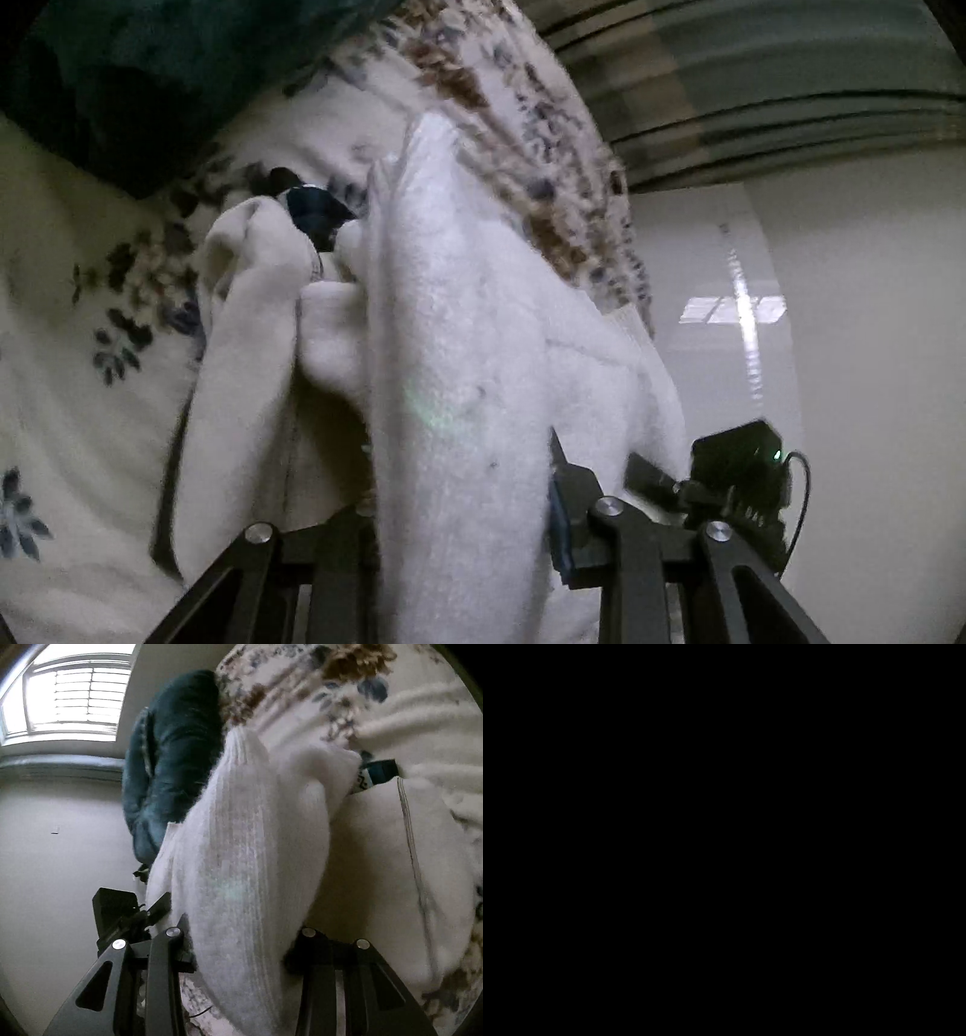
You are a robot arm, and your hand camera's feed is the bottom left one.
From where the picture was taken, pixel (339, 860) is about 14.0 cm away.
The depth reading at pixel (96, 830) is 138.0 cm.
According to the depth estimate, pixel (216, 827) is 7.2 cm from the camera.
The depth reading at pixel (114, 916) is 23.0 cm.
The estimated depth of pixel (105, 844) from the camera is 143.6 cm.
